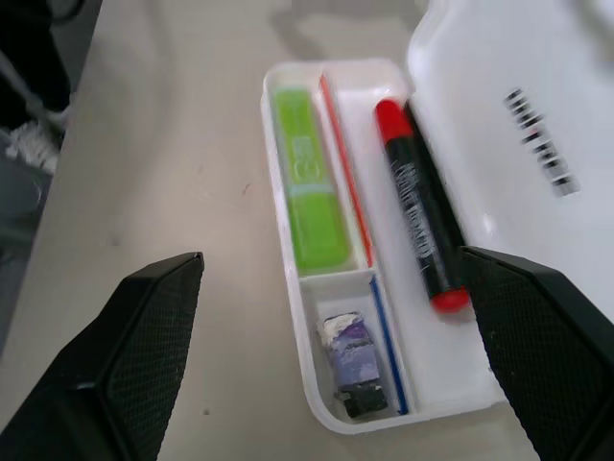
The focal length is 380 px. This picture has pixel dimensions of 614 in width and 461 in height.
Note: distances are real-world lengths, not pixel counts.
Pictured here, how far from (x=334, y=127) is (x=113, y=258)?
0.484ft

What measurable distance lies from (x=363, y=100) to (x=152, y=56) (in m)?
0.153

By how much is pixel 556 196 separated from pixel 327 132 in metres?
0.131

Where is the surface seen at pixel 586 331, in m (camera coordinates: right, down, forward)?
(0.046, 0.017, 0.060)

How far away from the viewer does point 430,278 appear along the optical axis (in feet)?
0.592

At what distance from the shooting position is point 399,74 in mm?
250

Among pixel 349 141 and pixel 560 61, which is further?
pixel 349 141

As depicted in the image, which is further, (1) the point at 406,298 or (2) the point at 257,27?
(2) the point at 257,27

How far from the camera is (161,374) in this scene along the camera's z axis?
0.236 ft

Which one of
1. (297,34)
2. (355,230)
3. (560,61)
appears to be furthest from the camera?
(297,34)

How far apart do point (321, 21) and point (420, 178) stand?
16.5cm

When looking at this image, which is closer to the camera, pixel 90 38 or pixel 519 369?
pixel 519 369

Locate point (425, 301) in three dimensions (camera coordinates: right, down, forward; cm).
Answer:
(6.4, 3.6, 19.3)

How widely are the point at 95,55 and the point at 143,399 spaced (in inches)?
10.90

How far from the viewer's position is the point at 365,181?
224 millimetres

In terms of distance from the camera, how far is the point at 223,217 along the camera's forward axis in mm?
213

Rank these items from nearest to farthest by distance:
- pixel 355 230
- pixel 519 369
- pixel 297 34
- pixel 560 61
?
1. pixel 519 369
2. pixel 560 61
3. pixel 355 230
4. pixel 297 34

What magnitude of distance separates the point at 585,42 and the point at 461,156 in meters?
0.077

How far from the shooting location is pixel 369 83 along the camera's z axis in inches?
9.96

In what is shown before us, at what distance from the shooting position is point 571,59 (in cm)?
15.3

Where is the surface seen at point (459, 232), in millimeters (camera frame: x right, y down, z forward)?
(81, 1, 192)

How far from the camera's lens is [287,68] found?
24.6cm

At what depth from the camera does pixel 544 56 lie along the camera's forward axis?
0.163m
